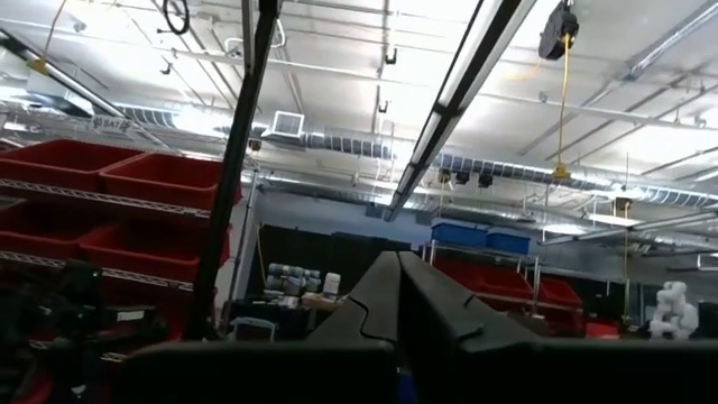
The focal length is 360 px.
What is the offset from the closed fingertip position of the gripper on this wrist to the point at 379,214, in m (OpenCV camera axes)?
(0.244, 0.129, 4.984)

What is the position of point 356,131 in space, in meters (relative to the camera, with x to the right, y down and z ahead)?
(-0.056, -0.762, 3.822)

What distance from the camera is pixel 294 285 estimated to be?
2.763m

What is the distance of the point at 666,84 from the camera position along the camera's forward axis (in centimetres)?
274.9

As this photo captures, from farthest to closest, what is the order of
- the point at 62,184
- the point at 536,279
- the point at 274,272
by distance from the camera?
the point at 536,279 > the point at 274,272 > the point at 62,184

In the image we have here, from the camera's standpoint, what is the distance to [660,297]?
9.666 ft

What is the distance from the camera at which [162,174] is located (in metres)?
1.764

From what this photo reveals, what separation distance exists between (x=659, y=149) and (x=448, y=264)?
2413 millimetres

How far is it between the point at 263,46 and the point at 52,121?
12.929 feet

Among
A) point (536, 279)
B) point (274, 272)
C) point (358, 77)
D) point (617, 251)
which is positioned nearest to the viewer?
point (274, 272)

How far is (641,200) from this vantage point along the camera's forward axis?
12.908 ft

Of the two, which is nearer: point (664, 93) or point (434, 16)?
point (434, 16)

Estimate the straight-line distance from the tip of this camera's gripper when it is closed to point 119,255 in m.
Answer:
1.842

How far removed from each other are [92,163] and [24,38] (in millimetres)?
2369

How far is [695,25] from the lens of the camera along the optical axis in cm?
219.4

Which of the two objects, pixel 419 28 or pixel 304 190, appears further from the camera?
pixel 304 190

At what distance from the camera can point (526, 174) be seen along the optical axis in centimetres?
388.8

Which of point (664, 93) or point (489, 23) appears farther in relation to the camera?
point (664, 93)

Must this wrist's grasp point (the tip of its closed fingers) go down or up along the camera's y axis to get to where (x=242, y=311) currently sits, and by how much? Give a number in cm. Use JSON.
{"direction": "down", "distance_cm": 74.6}

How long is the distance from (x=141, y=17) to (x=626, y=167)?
16.187 ft

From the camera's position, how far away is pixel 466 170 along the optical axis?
396.4cm

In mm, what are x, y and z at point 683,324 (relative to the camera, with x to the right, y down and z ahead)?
(2543, 951, 2834)

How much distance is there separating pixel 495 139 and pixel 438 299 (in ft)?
13.601

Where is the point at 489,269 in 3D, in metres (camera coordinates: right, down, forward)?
(1.247, 0.638, 3.524)

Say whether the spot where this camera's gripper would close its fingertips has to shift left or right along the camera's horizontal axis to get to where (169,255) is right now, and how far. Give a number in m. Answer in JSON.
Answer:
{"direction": "left", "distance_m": 0.906}

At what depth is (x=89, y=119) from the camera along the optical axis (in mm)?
3517

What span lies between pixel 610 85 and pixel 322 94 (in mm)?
2498
